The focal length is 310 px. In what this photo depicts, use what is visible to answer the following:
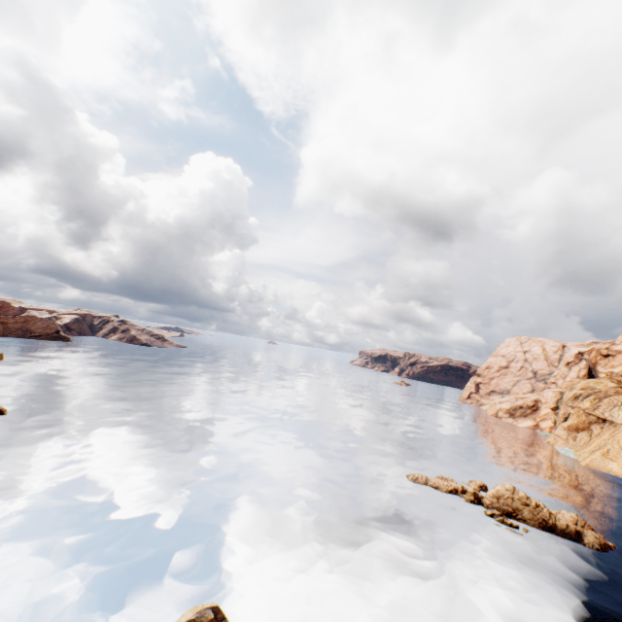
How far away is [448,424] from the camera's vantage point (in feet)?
228

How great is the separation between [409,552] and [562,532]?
16593mm

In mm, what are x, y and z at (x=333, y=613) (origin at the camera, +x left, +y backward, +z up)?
(-1193, -16250, -15818)

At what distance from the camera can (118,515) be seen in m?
21.2

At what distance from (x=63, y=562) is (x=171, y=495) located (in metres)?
8.28

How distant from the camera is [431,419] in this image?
236 feet

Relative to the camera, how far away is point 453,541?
24.5 meters

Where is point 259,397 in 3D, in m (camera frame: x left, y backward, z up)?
(10.84, -66.06, -18.27)

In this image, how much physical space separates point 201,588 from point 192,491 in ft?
32.7

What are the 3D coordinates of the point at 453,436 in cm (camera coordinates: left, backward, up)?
(-2680, -5853, -2369)

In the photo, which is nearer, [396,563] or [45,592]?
[45,592]

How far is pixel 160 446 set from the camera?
33375mm

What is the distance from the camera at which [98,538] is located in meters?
18.8

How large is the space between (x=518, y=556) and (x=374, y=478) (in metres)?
13.5

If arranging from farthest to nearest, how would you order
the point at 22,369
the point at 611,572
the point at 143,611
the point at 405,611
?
the point at 22,369, the point at 611,572, the point at 405,611, the point at 143,611

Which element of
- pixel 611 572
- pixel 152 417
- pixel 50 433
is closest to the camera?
pixel 611 572

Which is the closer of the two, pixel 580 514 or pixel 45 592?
pixel 45 592

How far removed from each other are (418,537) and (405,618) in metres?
8.30

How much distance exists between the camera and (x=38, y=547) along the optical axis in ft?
57.2

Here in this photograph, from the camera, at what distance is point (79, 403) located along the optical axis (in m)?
43.0

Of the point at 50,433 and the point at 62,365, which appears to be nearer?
the point at 50,433

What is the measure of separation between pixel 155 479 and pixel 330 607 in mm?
17515

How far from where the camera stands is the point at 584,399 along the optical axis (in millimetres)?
65188
